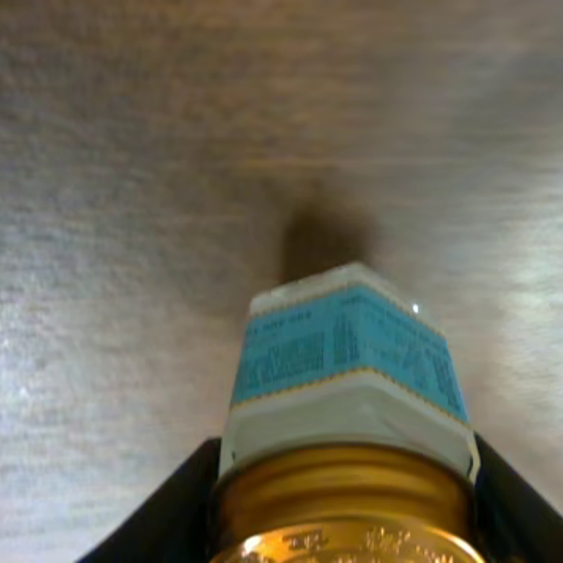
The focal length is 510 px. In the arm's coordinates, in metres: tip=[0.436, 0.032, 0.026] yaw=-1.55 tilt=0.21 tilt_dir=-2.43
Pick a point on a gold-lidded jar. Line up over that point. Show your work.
Gold-lidded jar: pixel (327, 502)
Spot straight below the gripper: (326, 331)
Offset right in the image ≈ -0.006 m
Offset up in the image ≈ 0.022 m (measured in the arm's xy plane; from this camera angle, the point appears below the landing spot)
Image right, in the arm's axes = (cos(yaw), sin(yaw)) = (cos(-1.55), sin(-1.55)) = (0.021, -1.000)
Image up, in the arm's axes = (-sin(yaw), cos(yaw)) = (1.000, 0.021)
Move = offset right · image right + offset up · image up = -0.006 · (0.021, -1.000) + 0.022 · (1.000, 0.021) = (0.022, 0.006) m
New position = tip + move = (0.436, 0.032) + (0.022, 0.006) = (0.458, 0.038) m
Length of the move = √(0.022² + 0.006²) = 0.023 m
Lined up to begin with (within 0.02 m)? 0.023 ≥ 0.02, so no
